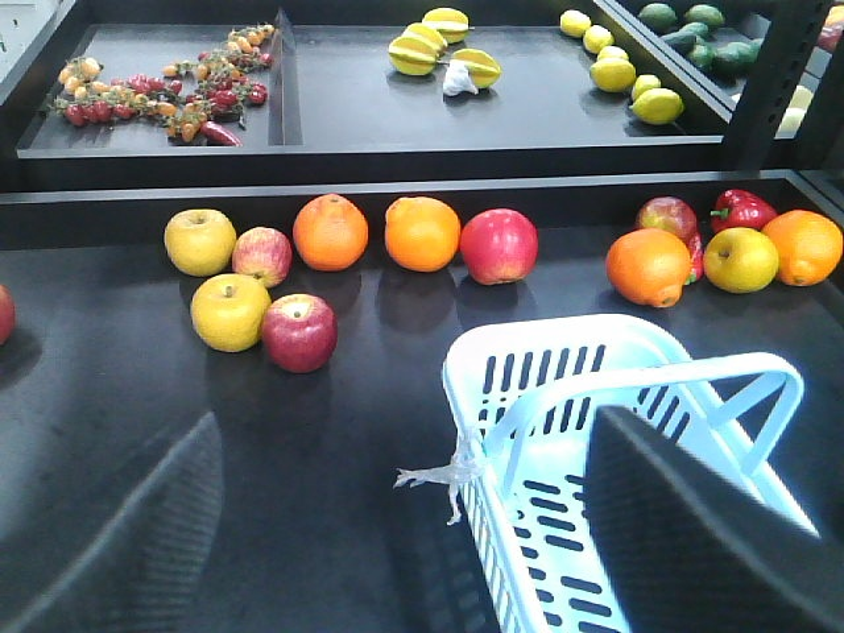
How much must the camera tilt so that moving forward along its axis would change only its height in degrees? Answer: Approximately 47°
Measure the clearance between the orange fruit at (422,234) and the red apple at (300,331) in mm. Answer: Approximately 145 mm
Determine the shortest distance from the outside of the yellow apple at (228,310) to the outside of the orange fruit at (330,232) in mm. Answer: Approximately 95 mm
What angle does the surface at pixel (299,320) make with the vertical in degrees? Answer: Approximately 79°
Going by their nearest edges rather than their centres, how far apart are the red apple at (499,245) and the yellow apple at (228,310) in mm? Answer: Approximately 234 mm
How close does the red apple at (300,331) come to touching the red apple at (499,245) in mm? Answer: Approximately 193 mm
